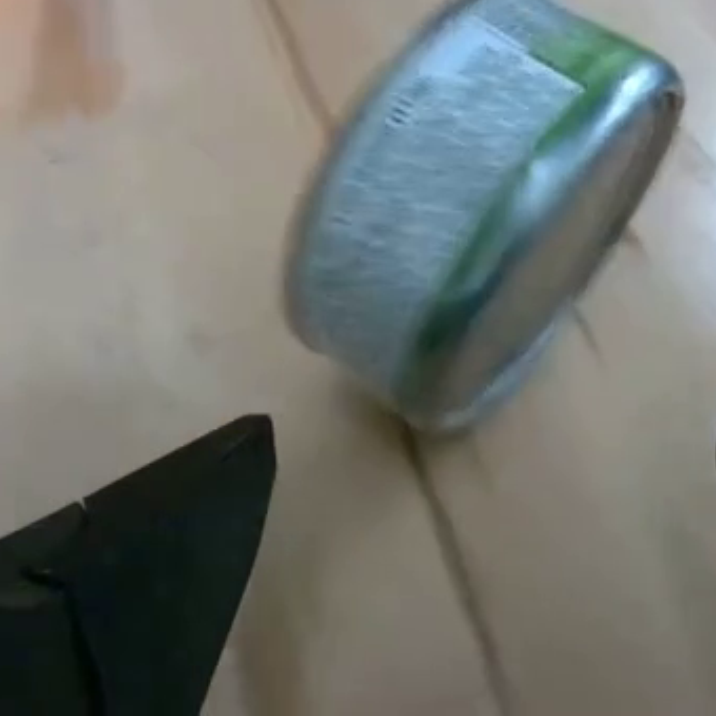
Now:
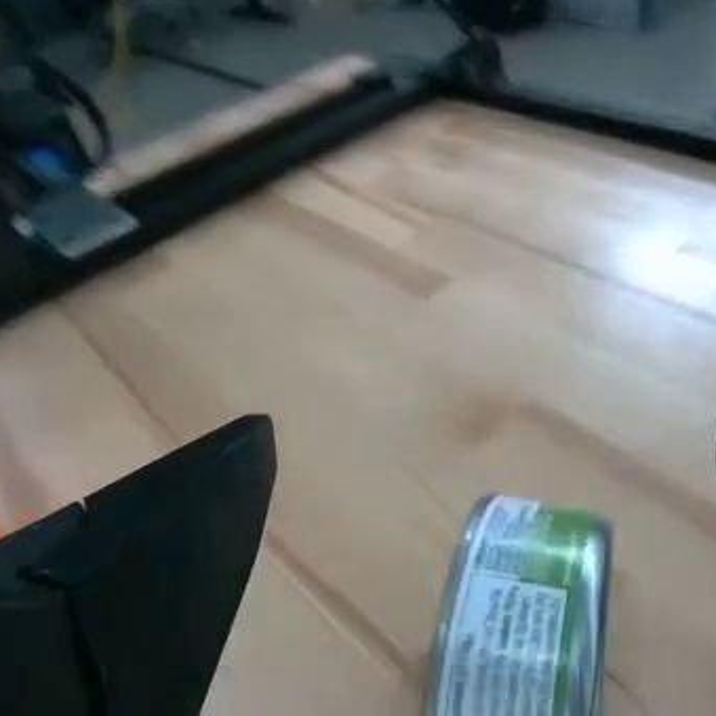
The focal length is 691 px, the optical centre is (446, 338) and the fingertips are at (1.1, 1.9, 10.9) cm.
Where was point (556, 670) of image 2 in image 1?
[516, 163]
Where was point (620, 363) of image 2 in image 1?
out of view
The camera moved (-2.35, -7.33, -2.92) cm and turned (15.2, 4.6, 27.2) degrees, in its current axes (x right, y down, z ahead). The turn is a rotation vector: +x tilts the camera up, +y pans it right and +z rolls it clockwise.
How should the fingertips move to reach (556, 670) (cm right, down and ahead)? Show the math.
In image 1: (516, 163)
Lens distortion: small
Corrected for the turn = (516, 163) rotated by (-15.2, -4.6, -27.2) degrees = (418, 344)
Parallax in y = 344 − 670 = -326 px
Pixels from centre = 344 − 338 = 6 px
Depth = (focal length × move down − pixels from centre × move ahead) ÷ parallax = (691 × (-7.33) − 6 × (-2.92)) ÷ (-326) = (-5065.03 − (-17.52)) ÷ (-326) = -5047.51 ÷ (-326) = 15.5 cm
Right of the camera = (x − centre x) × depth ÷ focal length = (556 − 446) × 15.5 ÷ 691 = 2.5 cm
Down from the camera = (y − centre y) × depth ÷ focal length = (670 − 338) × 15.5 ÷ 691 = 7.4 cm
From the fingertips = (right, down, depth) − fingertips = (2.5, 7.4, 15.5) − (1.1, 1.9, 10.9) = (1.4, 5.5, 4.6) cm
Between the fingers? no
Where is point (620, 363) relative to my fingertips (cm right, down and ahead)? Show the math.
In image 1: out of view, so can't triangulate
Estimated depth ≈ 31.7 cm
Right of the camera = (x − centre x) × depth ÷ focal length = (620 − 446) × 31.7 ÷ 691 = 8.0 cm
Down from the camera = (y − centre y) × depth ÷ focal length = (363 − 338) × 31.7 ÷ 691 = 1.1 cm
From the fingertips = (right, down, depth) − fingertips = (8.0, 1.1, 31.7) − (1.1, 1.9, 10.9) = (6.9, -0.8, 20.8) cm
Between the fingers? no
